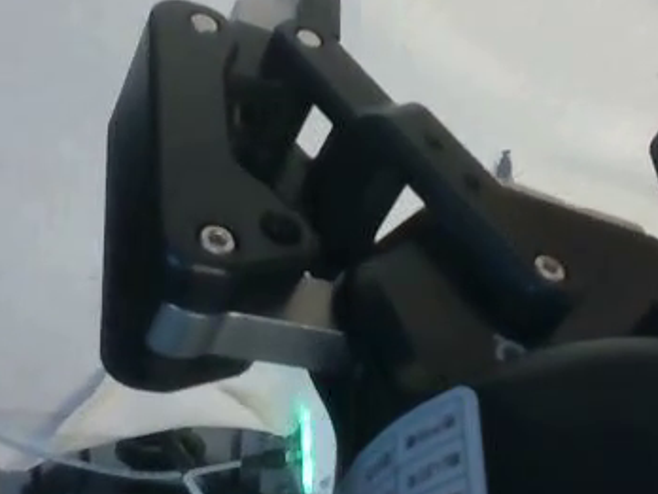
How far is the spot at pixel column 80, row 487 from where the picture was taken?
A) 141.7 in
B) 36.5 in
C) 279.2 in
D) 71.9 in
B)

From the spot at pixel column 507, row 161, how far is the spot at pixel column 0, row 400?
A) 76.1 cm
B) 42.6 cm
B)

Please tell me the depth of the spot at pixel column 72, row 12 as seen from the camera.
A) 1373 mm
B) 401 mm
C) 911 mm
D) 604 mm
D)

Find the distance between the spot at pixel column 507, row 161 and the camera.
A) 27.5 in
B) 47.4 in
A)

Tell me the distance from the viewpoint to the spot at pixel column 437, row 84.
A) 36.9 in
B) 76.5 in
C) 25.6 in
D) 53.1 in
C)

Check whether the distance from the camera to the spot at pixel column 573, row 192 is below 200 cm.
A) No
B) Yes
B)

